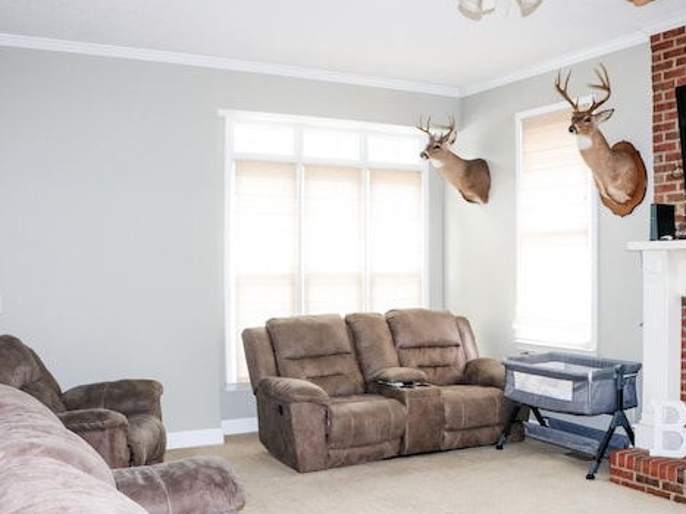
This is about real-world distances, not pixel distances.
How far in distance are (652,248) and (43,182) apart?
13.3 feet

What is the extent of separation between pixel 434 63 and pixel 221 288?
7.93 ft

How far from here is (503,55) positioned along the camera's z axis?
18.4 ft

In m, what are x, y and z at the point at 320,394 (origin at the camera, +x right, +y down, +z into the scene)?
(-0.14, 0.89, 4.86)

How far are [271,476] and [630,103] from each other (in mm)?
3426

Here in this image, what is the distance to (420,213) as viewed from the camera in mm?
6861

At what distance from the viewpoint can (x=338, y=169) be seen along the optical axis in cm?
648

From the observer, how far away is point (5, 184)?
519cm

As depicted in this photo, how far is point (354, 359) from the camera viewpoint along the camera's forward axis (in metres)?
5.68

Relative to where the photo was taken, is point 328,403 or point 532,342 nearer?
point 328,403

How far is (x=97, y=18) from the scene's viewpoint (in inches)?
189

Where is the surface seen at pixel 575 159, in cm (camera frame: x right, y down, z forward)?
(171, -72, 550)

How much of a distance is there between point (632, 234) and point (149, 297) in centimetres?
345

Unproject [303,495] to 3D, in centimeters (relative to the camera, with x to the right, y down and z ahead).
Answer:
(-23, 138, 434)

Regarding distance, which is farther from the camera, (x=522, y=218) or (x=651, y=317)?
(x=522, y=218)

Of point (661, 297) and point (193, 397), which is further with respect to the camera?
point (193, 397)

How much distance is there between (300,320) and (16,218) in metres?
2.06

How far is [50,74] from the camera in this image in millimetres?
5327

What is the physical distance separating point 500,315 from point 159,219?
2835 millimetres

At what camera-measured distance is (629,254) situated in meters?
5.06

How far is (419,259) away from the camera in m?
6.84
